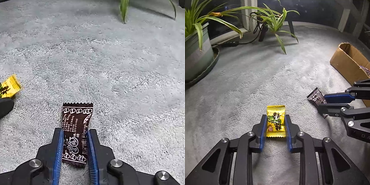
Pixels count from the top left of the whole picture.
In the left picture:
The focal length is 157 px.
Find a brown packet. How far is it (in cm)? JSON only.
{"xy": [76, 131], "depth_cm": 12.1}
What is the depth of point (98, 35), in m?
0.173
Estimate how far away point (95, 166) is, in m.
0.079
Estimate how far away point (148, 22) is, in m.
0.175
